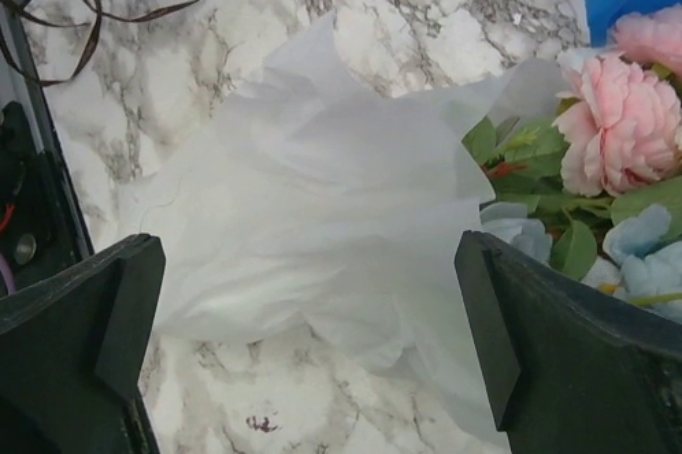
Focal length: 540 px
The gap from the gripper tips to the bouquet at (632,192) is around 18.6 cm.
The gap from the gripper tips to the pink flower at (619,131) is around 17.8 cm.
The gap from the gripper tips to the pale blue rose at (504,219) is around 13.7 cm.
